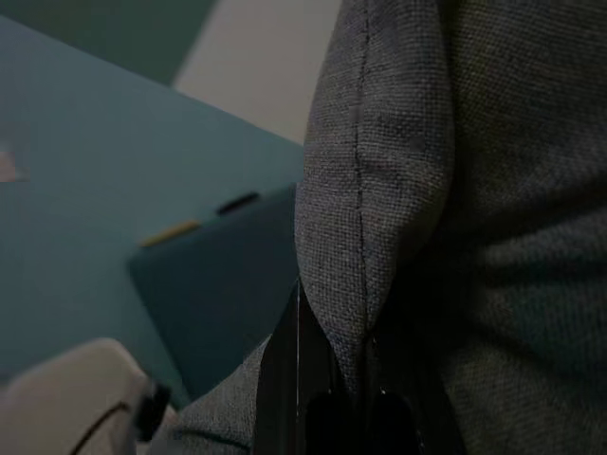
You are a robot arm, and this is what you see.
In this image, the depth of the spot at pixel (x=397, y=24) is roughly 2.7 in.
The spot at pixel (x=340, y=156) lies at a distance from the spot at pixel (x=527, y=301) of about 1.7 in.
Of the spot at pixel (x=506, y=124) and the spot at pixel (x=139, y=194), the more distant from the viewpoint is the spot at pixel (x=139, y=194).
